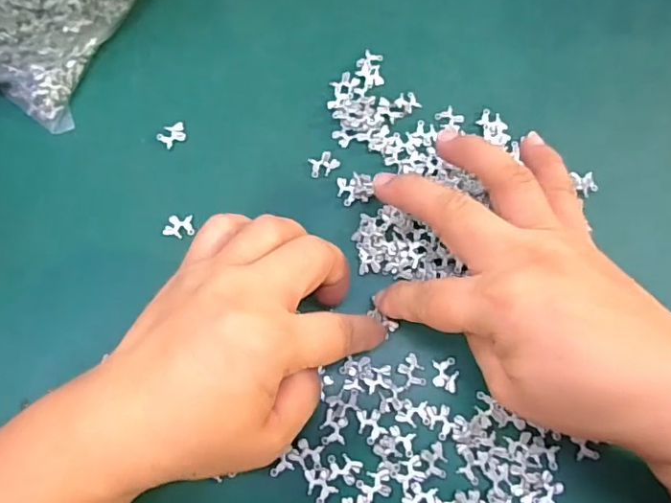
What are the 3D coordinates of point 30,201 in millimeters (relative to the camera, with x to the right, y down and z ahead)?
(-167, -28, 292)

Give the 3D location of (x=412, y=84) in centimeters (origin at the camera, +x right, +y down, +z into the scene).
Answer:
(4.4, -9.7, 31.2)

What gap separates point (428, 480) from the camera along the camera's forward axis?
0.257m

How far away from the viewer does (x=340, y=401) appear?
265mm

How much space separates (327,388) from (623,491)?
5.62 inches

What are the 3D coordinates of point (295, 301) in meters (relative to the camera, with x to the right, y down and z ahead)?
(-0.017, 0.020, 0.228)

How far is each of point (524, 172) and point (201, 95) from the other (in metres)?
0.187

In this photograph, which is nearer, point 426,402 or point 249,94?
point 426,402

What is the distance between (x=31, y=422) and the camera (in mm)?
207

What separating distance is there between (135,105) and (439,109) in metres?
0.174

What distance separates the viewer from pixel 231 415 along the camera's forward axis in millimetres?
200

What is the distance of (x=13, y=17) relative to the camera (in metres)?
0.261

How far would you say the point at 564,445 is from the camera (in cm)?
26.2

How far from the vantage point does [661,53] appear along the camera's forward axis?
1.055 ft

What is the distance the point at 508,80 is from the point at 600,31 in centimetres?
6.8

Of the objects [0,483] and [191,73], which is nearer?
[0,483]

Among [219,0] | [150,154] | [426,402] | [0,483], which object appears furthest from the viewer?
[219,0]

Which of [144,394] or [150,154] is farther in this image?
[150,154]

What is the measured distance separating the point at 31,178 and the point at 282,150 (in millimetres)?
139

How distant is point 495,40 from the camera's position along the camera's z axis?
12.68 inches

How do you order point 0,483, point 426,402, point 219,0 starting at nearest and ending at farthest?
point 0,483 < point 426,402 < point 219,0

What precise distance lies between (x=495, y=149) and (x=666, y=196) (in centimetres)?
12.9

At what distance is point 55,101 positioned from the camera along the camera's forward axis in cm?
30.1
